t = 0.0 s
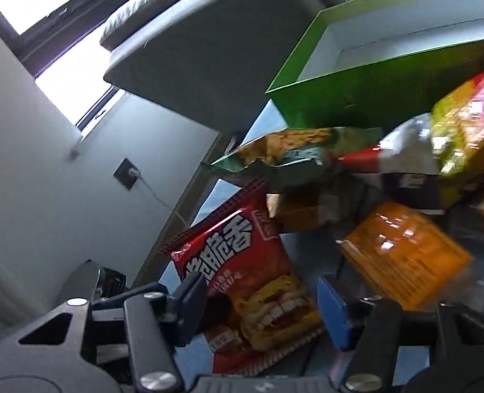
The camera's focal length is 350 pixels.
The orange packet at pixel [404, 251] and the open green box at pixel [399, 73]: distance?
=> About 5.6 inches.
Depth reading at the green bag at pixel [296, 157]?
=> About 8.0 inches.
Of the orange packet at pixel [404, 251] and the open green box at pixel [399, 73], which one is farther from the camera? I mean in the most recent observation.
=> The open green box.
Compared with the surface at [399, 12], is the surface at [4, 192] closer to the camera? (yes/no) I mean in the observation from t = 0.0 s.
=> No.
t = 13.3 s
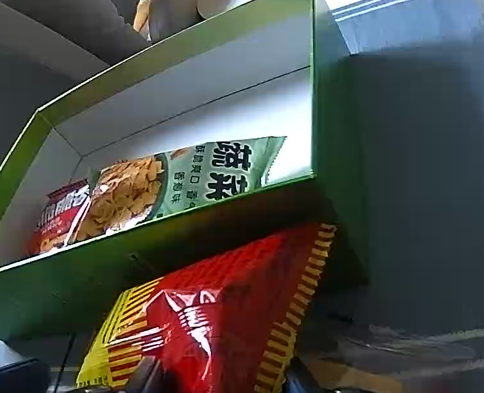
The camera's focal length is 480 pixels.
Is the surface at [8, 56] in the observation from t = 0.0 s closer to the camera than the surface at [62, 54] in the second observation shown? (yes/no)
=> No.
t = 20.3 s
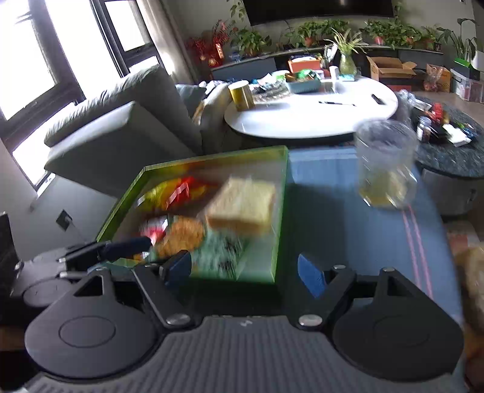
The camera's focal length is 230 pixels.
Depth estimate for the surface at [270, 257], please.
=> About 9.7 inches.
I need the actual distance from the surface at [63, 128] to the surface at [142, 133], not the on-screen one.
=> About 14.5 inches.
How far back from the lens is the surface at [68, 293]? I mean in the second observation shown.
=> About 9.5 inches.
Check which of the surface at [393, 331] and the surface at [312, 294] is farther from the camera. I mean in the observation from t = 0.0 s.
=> The surface at [312, 294].
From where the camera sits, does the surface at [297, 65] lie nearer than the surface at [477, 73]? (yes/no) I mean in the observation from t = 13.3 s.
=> No.
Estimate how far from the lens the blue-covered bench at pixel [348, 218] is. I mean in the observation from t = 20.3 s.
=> About 10.9 inches.
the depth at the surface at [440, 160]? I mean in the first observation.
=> About 6.9 inches.
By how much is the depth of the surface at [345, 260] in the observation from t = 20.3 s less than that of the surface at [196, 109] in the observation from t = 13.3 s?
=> 5.9 inches.
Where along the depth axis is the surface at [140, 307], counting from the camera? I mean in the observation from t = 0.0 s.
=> About 3.5 inches.
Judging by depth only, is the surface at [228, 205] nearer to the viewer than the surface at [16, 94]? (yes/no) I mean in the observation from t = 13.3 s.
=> Yes.
